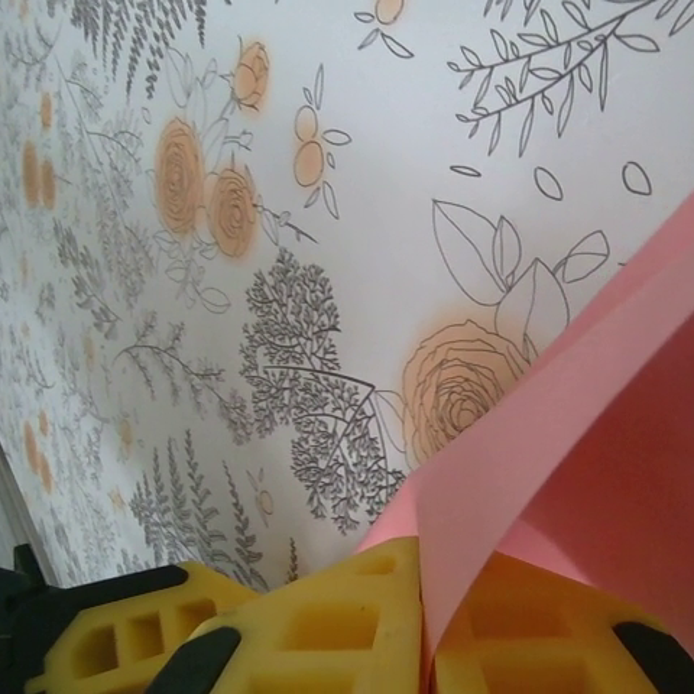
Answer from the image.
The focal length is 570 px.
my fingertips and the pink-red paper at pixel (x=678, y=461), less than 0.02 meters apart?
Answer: no
